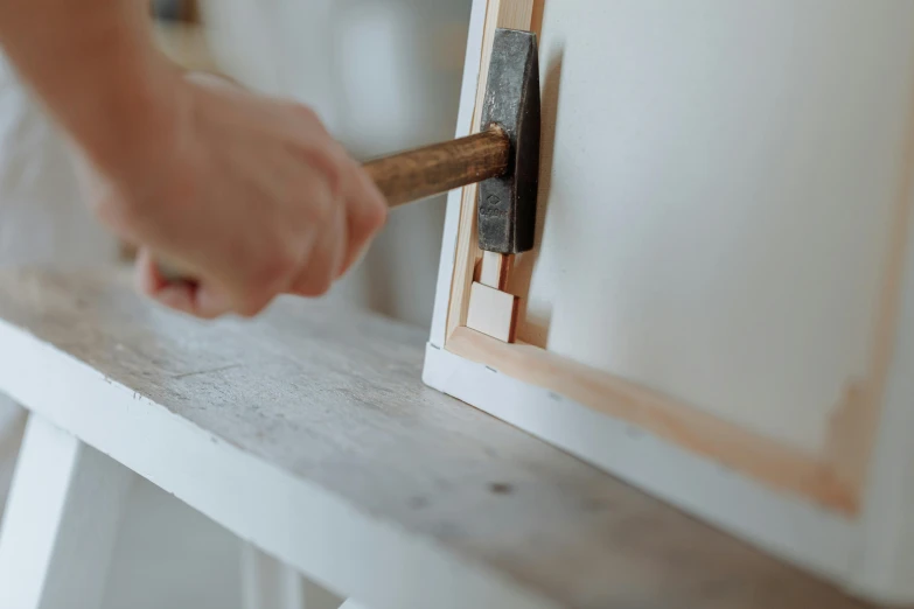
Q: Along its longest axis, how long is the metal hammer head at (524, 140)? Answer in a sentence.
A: Measured end to end, the metal hammer head at (524, 140) is approximately 100 mm.
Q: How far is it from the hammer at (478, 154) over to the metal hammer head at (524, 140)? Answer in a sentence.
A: The vector from the hammer at (478, 154) to the metal hammer head at (524, 140) has a length of 26 mm.
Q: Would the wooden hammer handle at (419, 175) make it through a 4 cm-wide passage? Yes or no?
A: Yes
